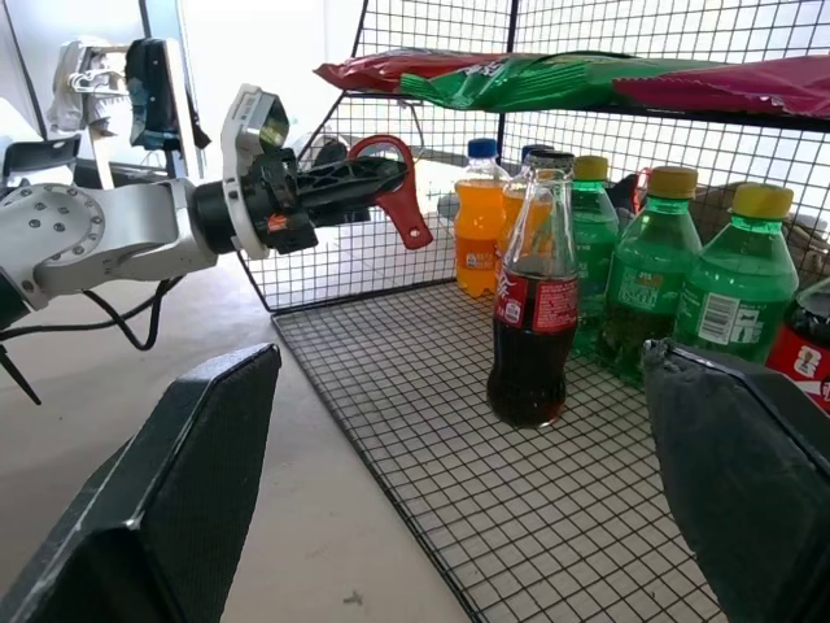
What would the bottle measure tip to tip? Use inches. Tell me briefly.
Somewhere around 7.3 inches.
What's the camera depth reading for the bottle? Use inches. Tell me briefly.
It's about 12.5 inches away.
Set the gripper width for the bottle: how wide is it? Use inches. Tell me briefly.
roughly 2.0 inches
